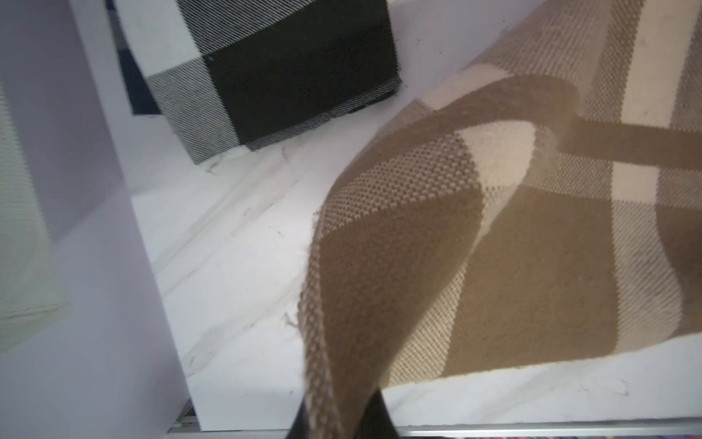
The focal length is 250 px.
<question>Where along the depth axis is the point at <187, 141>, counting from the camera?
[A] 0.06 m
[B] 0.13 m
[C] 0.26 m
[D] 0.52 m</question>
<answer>[C] 0.26 m</answer>
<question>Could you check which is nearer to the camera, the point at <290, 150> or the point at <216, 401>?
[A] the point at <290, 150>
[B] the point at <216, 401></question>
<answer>[A] the point at <290, 150></answer>
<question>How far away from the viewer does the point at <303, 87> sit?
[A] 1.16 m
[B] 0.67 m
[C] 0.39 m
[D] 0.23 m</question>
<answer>[D] 0.23 m</answer>
